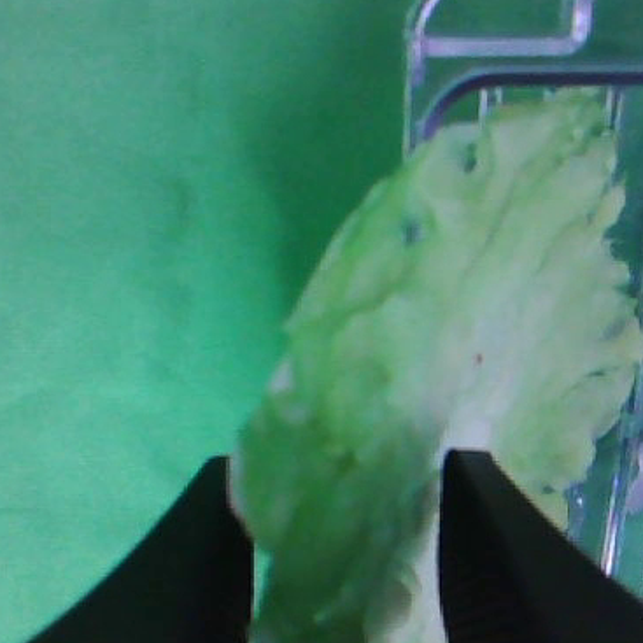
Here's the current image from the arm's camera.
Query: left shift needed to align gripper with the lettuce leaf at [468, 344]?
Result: No
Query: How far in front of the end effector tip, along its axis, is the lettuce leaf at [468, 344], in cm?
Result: Around 0.8 centimeters to go.
